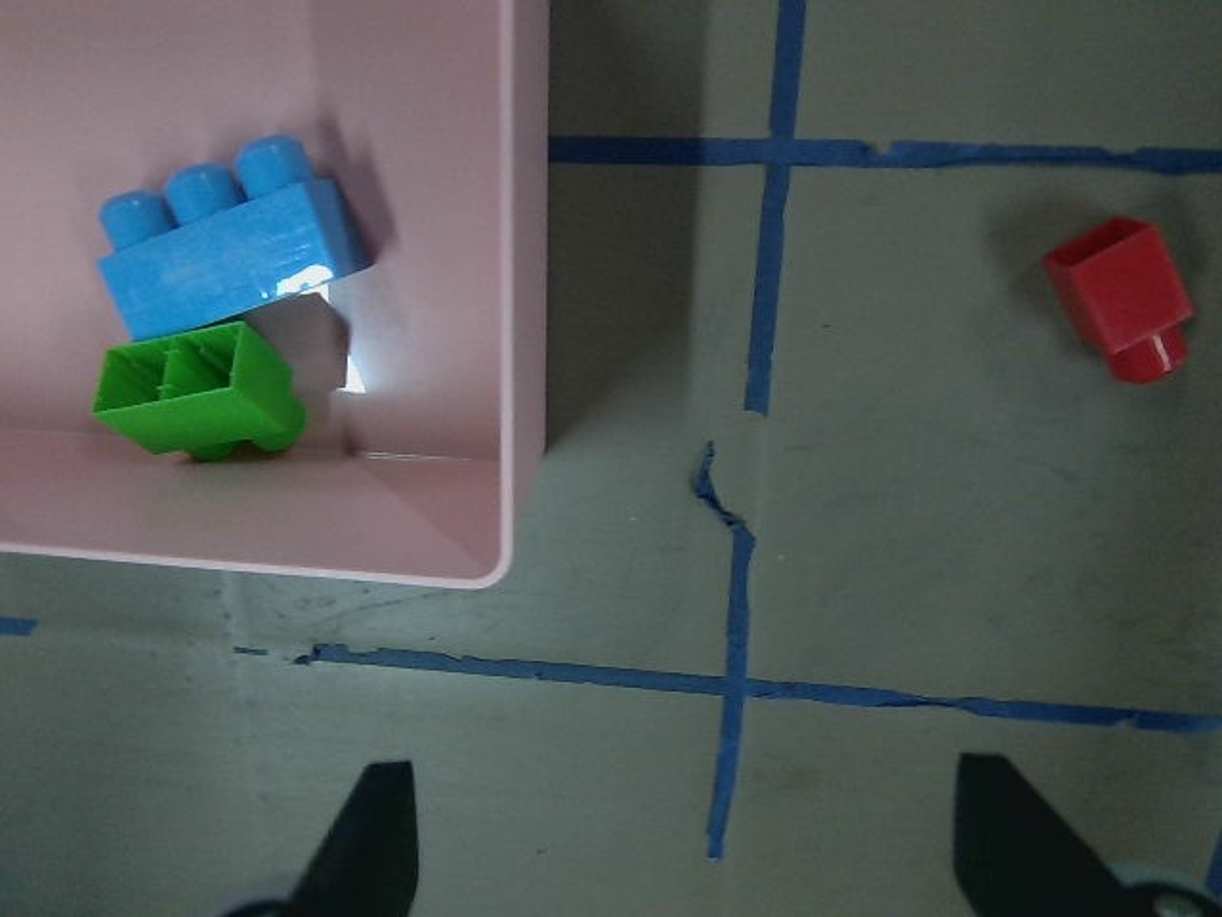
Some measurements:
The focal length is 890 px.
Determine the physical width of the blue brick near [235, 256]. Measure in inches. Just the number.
2.2
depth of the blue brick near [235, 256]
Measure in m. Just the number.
0.343
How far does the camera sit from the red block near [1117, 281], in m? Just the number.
0.314
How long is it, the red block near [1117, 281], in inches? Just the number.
2.4
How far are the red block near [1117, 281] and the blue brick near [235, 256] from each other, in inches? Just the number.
12.8
